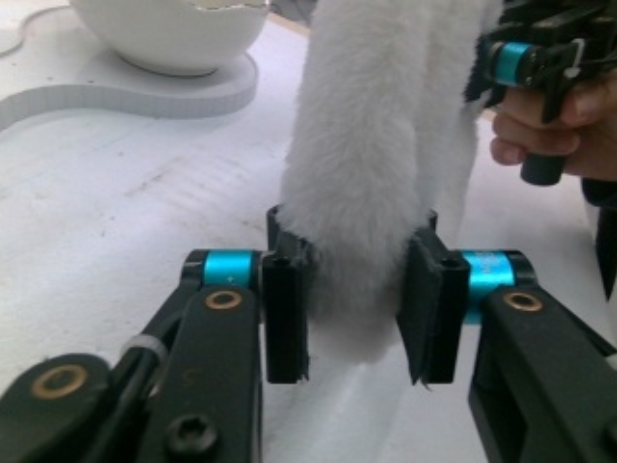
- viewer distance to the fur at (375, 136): 88 millimeters.
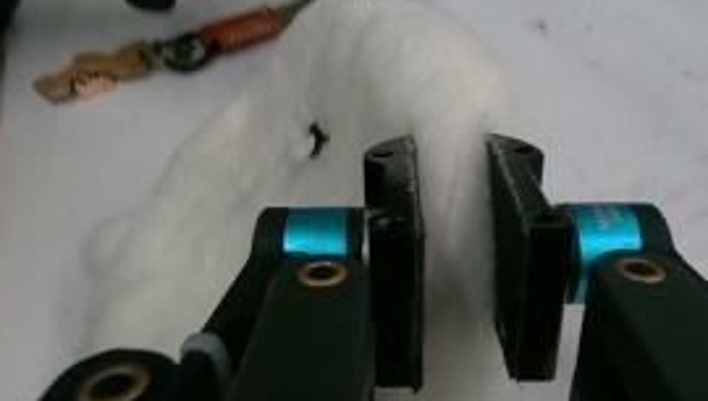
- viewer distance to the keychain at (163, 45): 295 millimeters.
